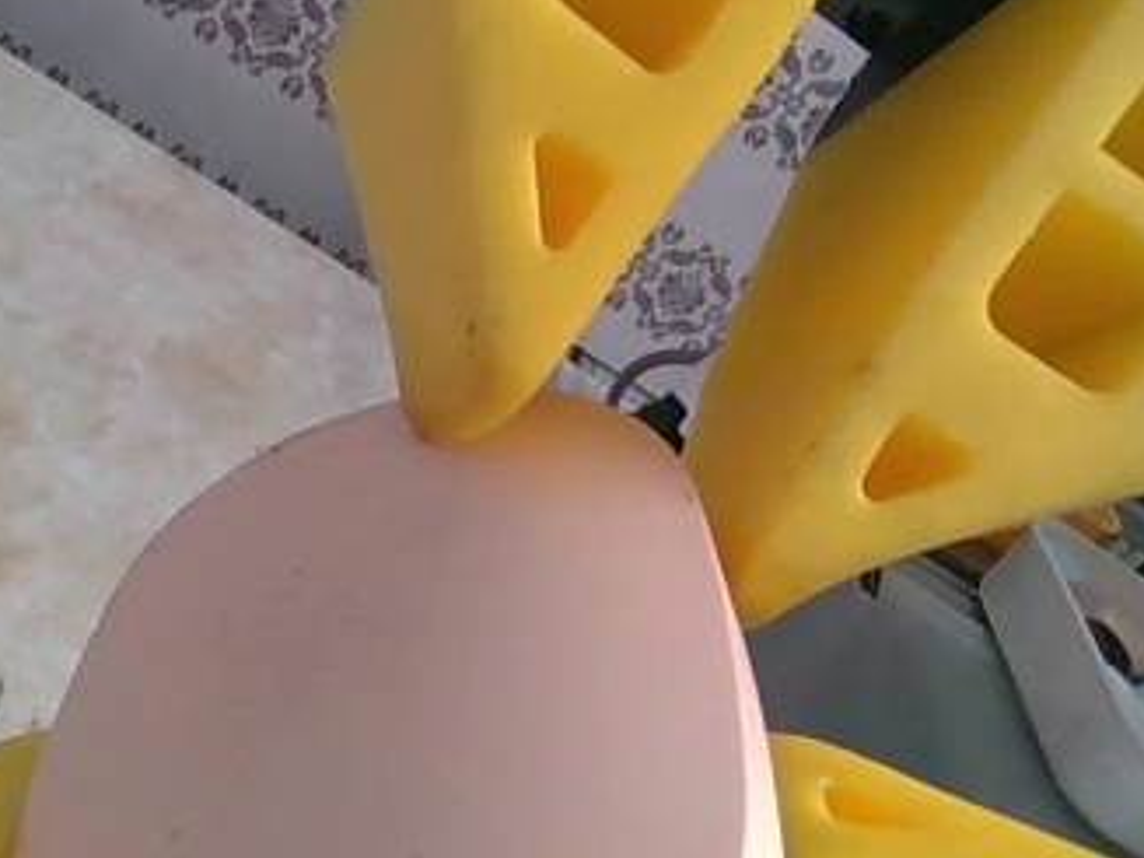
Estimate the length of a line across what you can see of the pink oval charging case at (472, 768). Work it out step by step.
True span ≈ 4.0 cm
Endpoints: (36, 768), (767, 768)
Apparent span = 767 - 36 = 731 px
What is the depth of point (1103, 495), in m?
0.086
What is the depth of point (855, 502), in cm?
8.5
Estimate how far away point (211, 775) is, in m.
0.071
